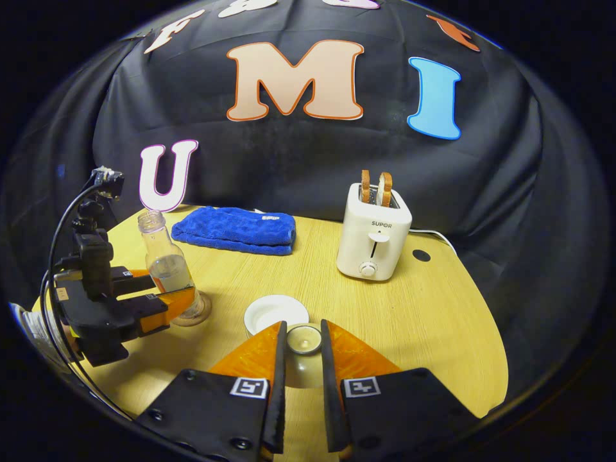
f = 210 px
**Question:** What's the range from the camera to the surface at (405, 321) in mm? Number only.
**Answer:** 311

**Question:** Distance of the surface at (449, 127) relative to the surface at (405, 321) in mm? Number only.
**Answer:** 567

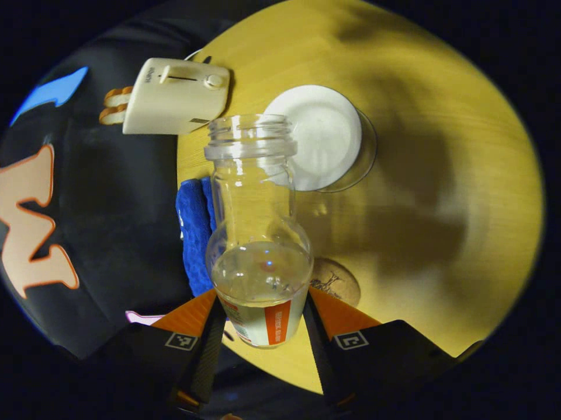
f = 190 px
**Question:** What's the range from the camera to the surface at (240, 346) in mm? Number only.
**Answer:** 360

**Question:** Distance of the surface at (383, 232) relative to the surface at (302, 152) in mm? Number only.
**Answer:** 101

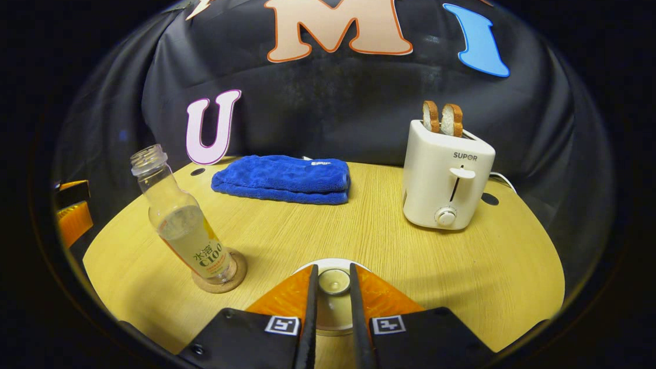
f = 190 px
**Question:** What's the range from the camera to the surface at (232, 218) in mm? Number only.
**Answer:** 334

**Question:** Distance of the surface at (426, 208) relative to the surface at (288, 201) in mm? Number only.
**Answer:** 262

